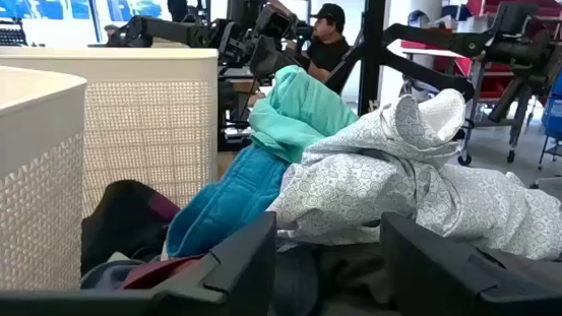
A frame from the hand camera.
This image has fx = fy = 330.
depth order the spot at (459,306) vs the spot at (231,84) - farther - the spot at (231,84)
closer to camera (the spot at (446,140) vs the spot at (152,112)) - the spot at (446,140)
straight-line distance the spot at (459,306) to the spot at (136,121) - 351 mm
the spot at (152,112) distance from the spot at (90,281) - 173 mm
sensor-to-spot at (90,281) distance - 310 mm
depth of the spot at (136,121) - 351 mm
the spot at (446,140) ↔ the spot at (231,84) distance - 571 mm
